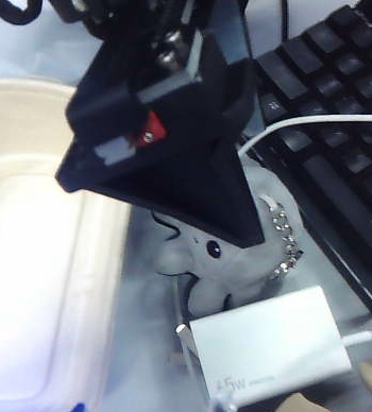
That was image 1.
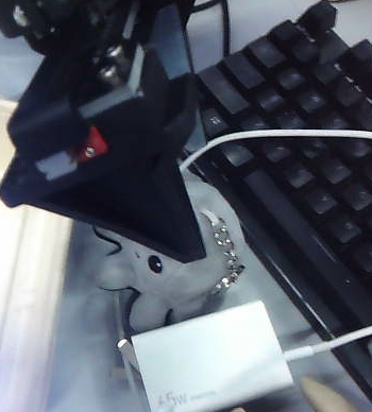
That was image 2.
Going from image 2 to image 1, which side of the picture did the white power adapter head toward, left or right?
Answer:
Right
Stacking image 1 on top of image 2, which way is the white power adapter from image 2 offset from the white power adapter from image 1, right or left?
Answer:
Left
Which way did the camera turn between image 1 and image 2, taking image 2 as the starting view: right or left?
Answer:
Left
